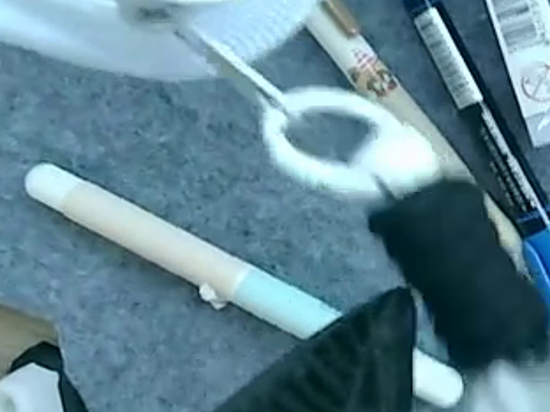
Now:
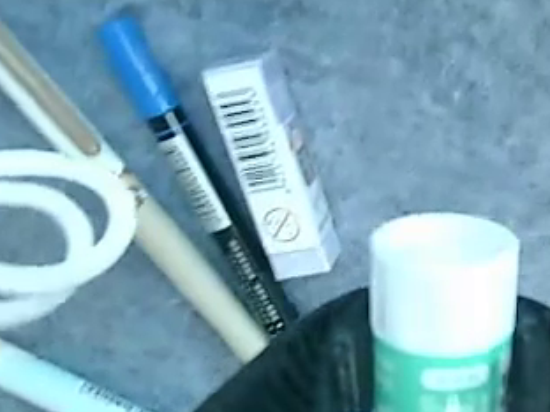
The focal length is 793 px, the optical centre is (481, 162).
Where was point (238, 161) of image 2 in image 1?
[498, 20]
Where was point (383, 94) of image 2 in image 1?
out of view
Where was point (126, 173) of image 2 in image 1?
[382, 62]
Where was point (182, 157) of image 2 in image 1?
[437, 30]
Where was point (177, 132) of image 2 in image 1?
[431, 7]
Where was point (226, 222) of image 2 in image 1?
[477, 96]
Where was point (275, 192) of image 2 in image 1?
[535, 48]
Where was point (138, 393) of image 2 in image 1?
hidden
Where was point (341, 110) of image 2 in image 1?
out of view
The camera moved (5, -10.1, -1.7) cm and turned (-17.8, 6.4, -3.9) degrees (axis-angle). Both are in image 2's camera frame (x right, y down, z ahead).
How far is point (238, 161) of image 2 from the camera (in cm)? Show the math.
In image 1: (498, 20)
Lens distortion: small
Without the rotation = (498, 20) rotated by (17.8, -6.4, 3.9) degrees = (425, -261)
Disparity in y = -261 - 161 = -422 px
Pixels from centre = -261 - 162 = -423 px
Depth = (focal length · move down - pixels from centre · move ahead) / disparity = (793 · (-10.1) - (-423) · (-1.7)) / (-422) = (-8009.3 - 719.1) / (-422) = -8728.4 / (-422) = 20.7 cm
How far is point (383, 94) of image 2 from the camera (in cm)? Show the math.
In image 1: out of view, so can't triangulate
Estimated depth ≈ 21.3 cm
